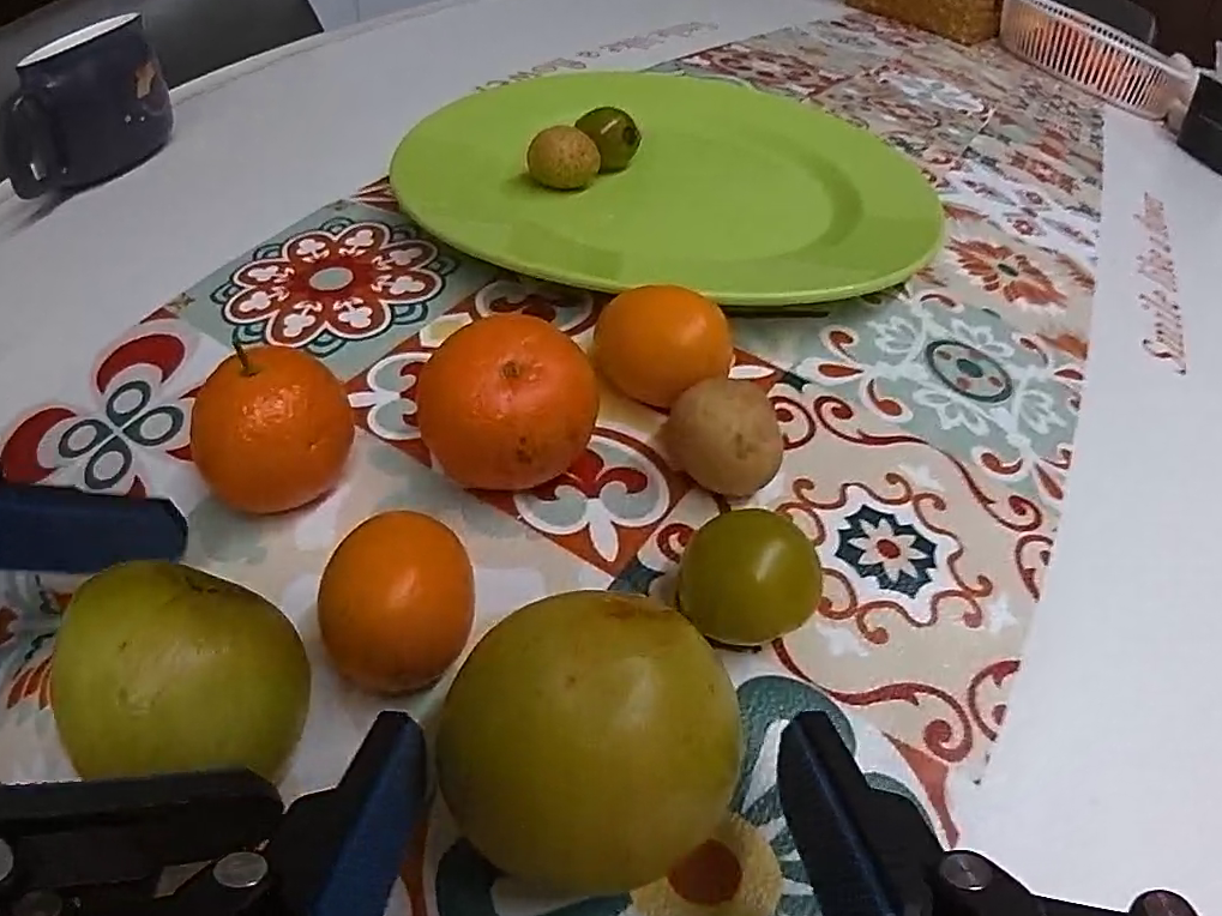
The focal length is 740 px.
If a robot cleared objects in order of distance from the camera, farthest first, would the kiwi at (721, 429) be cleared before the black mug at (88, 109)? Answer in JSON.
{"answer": "no"}
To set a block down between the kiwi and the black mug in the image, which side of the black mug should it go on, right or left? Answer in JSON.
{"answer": "right"}
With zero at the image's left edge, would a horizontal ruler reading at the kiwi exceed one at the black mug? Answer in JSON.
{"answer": "yes"}
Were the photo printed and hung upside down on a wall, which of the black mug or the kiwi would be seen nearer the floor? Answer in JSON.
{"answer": "the black mug"}
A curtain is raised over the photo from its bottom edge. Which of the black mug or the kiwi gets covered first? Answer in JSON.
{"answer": "the kiwi"}
